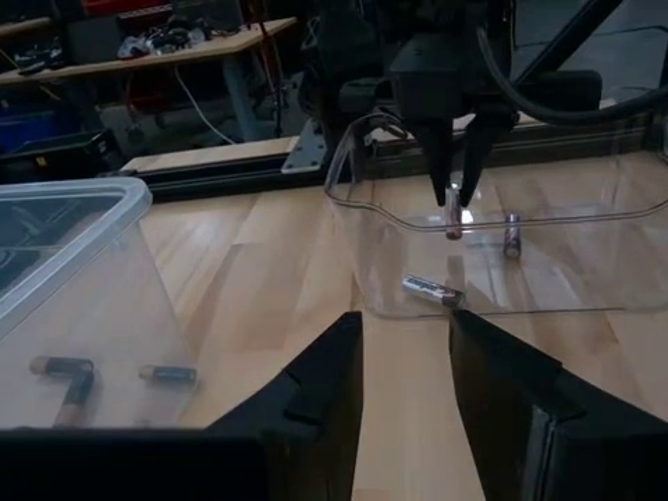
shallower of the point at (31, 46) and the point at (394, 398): The point at (394, 398).
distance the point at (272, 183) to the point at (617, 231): 40 centimetres.
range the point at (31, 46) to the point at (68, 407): 356 centimetres.
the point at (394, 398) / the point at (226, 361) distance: 13 centimetres.
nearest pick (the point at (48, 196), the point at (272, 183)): The point at (48, 196).
